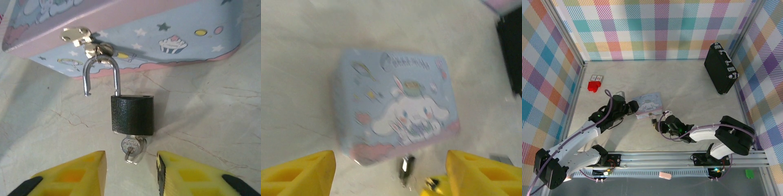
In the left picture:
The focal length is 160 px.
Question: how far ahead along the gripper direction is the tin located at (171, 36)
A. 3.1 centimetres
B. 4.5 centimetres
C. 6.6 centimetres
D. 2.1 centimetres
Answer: A.

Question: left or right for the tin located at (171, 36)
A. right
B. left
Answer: A.

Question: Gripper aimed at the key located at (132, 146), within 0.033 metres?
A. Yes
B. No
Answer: A.

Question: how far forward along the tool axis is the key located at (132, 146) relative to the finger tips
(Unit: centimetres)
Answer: 2.5 centimetres

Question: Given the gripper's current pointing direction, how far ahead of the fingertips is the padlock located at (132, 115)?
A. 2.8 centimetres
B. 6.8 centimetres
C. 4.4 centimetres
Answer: A.

